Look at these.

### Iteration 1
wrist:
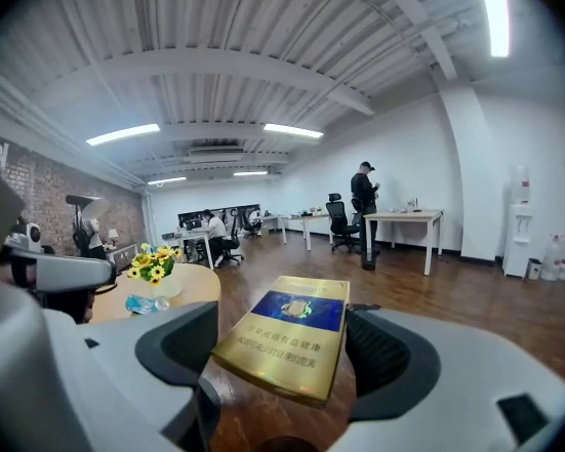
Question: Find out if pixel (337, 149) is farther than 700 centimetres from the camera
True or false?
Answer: False.

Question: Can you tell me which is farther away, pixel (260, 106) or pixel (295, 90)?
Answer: Pixel (260, 106).

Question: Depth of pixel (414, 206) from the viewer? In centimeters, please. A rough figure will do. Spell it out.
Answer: One hundred seventy-nine centimetres.


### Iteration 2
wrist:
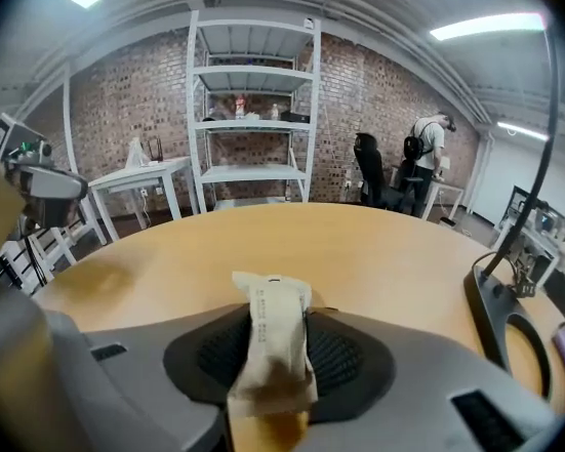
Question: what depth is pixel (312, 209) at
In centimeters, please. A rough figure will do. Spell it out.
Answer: Thirty-one centimetres.

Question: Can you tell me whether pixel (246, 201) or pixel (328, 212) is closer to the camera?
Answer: Pixel (328, 212).

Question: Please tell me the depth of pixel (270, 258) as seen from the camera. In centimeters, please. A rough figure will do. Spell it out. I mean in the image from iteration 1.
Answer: Three hundred one centimetres.

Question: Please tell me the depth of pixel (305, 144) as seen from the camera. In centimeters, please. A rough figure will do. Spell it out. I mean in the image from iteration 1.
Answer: Four hundred thirty-two centimetres.

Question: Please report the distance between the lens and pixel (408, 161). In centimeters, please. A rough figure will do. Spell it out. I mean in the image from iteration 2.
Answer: One hundred forty-two centimetres.

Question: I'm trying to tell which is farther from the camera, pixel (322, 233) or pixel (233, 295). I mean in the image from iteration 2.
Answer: Pixel (322, 233).

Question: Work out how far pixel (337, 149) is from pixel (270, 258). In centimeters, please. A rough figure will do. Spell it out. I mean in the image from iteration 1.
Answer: Two hundred ninety-five centimetres.

